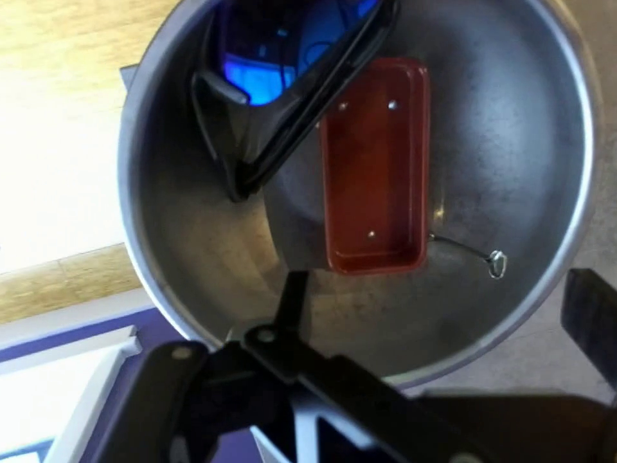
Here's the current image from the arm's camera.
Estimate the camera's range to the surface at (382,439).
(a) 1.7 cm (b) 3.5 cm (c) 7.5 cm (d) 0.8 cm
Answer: (c) 7.5 cm
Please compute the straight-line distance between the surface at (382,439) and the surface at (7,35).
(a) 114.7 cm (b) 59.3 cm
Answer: (a) 114.7 cm
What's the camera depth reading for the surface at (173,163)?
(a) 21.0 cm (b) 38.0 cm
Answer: (a) 21.0 cm
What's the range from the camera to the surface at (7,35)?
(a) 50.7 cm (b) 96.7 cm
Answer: (b) 96.7 cm
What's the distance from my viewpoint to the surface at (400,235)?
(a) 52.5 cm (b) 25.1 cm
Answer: (b) 25.1 cm
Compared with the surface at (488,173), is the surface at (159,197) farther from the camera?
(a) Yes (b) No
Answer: (b) No
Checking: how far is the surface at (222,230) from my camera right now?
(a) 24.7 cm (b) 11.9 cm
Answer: (a) 24.7 cm
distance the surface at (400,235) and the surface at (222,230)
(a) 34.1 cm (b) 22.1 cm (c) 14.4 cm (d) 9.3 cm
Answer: (d) 9.3 cm
